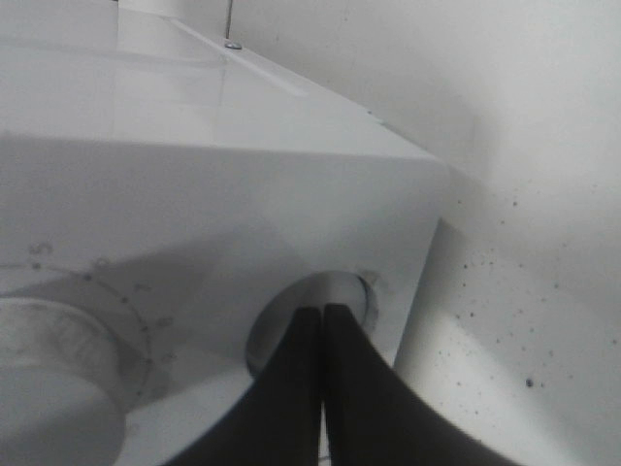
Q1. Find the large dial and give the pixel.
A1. <49, 388>

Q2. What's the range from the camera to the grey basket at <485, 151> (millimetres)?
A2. I can't spot any grey basket.

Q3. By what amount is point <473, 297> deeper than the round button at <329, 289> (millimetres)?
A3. It's 21 mm deeper.

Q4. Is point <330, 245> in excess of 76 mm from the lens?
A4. yes

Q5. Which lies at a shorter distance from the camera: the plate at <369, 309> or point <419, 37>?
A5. I can't spot any plate.

